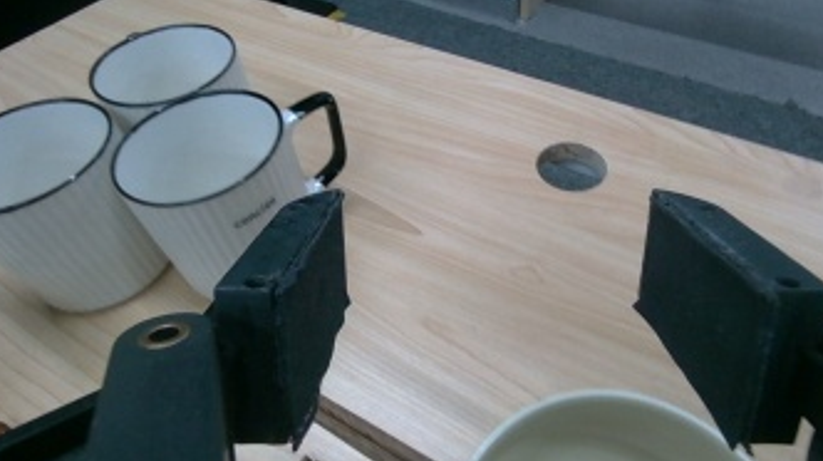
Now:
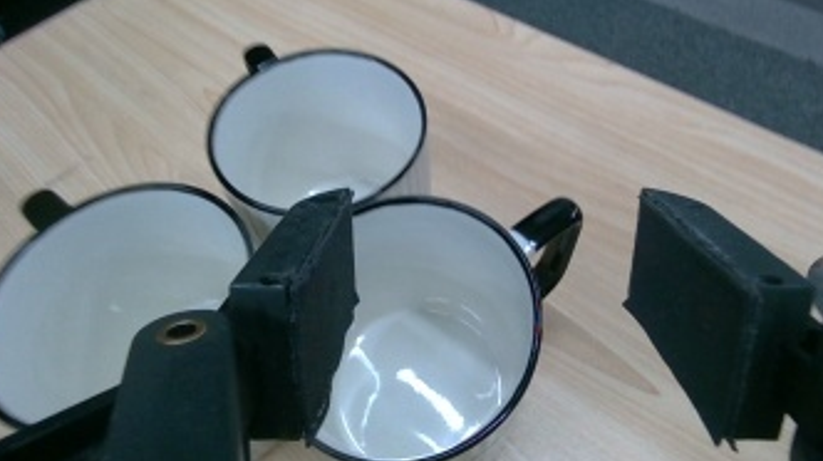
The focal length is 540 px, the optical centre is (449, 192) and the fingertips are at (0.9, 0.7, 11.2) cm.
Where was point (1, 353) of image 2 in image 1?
out of view
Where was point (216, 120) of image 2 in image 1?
[97, 66]
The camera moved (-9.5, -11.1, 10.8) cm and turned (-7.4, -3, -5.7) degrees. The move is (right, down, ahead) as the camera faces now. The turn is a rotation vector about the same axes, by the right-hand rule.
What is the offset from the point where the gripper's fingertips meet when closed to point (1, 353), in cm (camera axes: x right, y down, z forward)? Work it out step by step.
In image 1: out of view, so can't triangulate
Depth ≈ 16.7 cm
Right of the camera = (x − centre x) × depth ÷ focal length = (1 − 449) × 16.7 ÷ 540 = -13.9 cm
Down from the camera = (y − centre y) × depth ÷ focal length = (353 − 192) × 16.7 ÷ 540 = 5.0 cm
Offset = (right, down, depth) − fingertips = (-13.9, 5.0, 16.7) − (0.9, 0.7, 11.2) = (-14.8, 4.3, 5.5) cm
Between the fingers? no
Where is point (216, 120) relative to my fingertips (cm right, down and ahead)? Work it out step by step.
In image 1: (97, 66)
Lens distortion: small
Corrected for the turn = (97, 66) rotated by (7.4, 3, 5.7) degrees = (140, -39)
Shift in y = -39 − 120 = -159 px
Pixels from centre = -39 − 192 = -231 px
Depth = (focal length × move down − pixels from centre × move ahead) ÷ shift = (540 × (-11.1) − (-231) × 10.8) ÷ (-159) = (-5994 − (-2494.8)) ÷ (-159) = -3499.2 ÷ (-159) = 22.0 cm
Right of the camera = (x − centre x) × depth ÷ focal length = (216 − 449) × 22.0 ÷ 540 = -9.5 cm
Down from the camera = (y − centre y) × depth ÷ focal length = (120 − 192) × 22.0 ÷ 540 = -2.9 cm
Offset = (right, down, depth) − fingertips = (-9.5, -2.9, 22.0) − (0.9, 0.7, 11.2) = (-10.4, -3.6, 10.8) cm
Between the fingers? no
